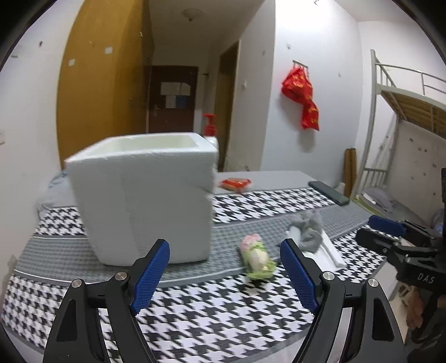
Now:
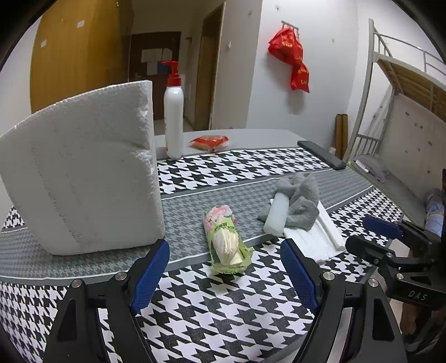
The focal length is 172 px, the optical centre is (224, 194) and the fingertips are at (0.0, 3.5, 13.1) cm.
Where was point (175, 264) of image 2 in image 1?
[219, 274]
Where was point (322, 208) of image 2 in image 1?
[325, 236]
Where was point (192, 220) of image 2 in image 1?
[229, 245]
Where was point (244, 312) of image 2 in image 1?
[270, 306]
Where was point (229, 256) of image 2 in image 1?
[263, 265]
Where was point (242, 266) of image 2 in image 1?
[269, 273]
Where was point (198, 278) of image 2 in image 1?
[236, 284]
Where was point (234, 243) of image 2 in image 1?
[265, 258]
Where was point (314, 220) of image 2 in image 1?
[319, 245]
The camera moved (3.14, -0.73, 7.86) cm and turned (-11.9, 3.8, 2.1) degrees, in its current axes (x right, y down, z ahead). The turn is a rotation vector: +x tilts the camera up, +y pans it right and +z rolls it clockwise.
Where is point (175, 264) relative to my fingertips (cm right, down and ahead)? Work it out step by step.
In image 1: (219, 274)
Lens distortion: too large to triangulate
Estimated depth ≈ 16.4 cm
Right of the camera ≈ -5.1 cm
Down from the camera ≈ 7.3 cm
Offset = (right, down, depth) − fingertips = (-5.1, 7.3, 16.4) − (0.0, 3.5, 13.1) = (-5.1, 3.8, 3.3) cm
Between the fingers? no
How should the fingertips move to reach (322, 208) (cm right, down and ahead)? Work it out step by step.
In image 1: (325, 236)
Lens distortion: too large to triangulate
Estimated depth ≈ 24.6 cm
Right of the camera ≈ 15.8 cm
Down from the camera ≈ 2.3 cm
Offset = (right, down, depth) − fingertips = (15.8, 2.3, 24.6) − (0.0, 3.5, 13.1) = (15.8, -1.2, 11.5) cm
Between the fingers? no
